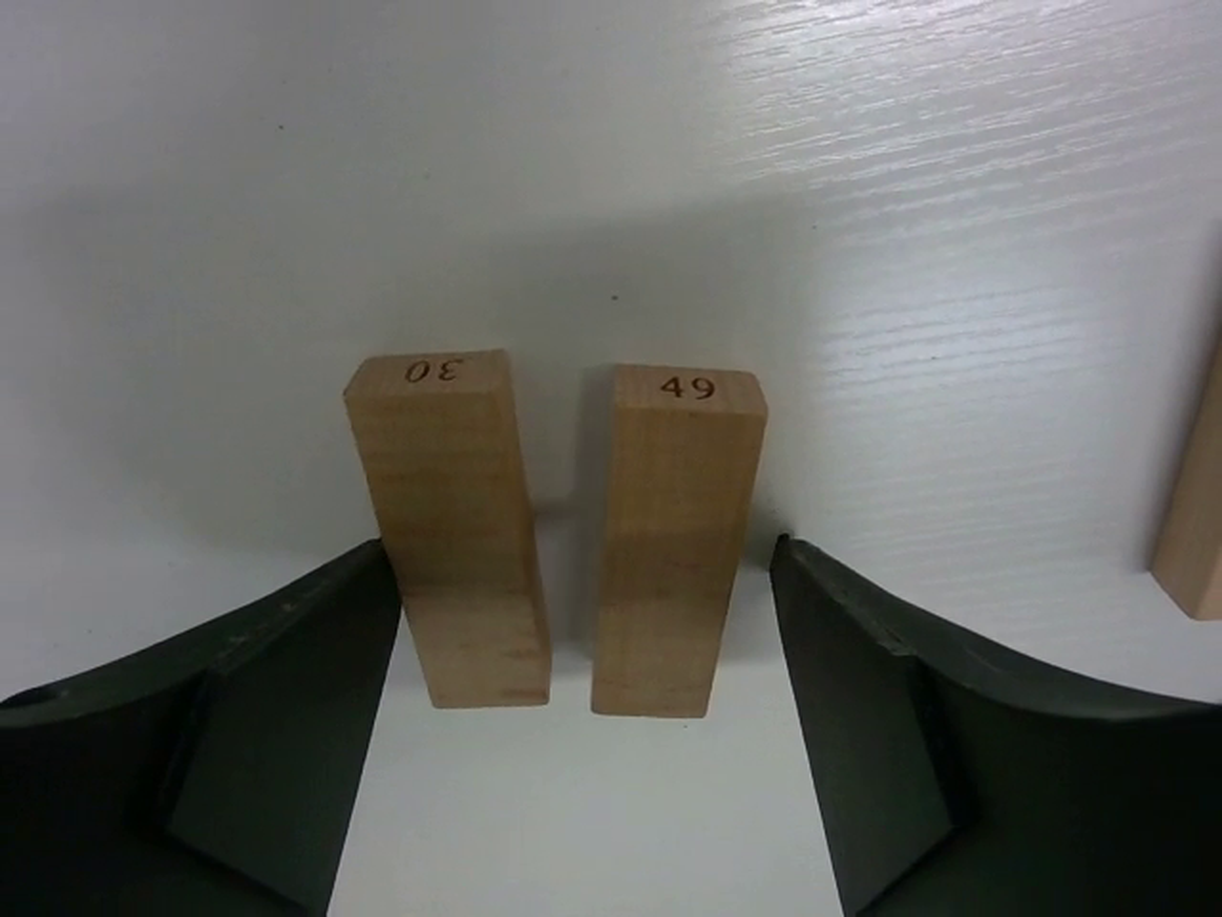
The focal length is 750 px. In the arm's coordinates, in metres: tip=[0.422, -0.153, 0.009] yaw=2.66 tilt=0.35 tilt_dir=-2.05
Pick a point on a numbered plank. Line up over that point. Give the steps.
Numbered plank: pixel (434, 419)
Spot straight below the gripper: (584, 552)
Gap right in the image: about -0.022 m
Gap up in the image: about 0.038 m
Image right, in the arm's axes = (cos(yaw), sin(yaw)) = (cos(2.66), sin(2.66)) = (-0.886, 0.463)
Image up, in the arm's axes = (-sin(yaw), cos(yaw)) = (-0.463, -0.886)
Move = gap right * image right + gap up * image up = -0.022 * (-0.886, 0.463) + 0.038 * (-0.463, -0.886) = (0.002, -0.044) m
Goal = tip + move = (0.422, -0.153) + (0.002, -0.044) = (0.424, -0.197) m
Length of the move = sqrt(0.002^2 + (-0.044)^2) = 0.044 m
Lined up before moving (within 0.02 m)? 0.044 >= 0.02, so no
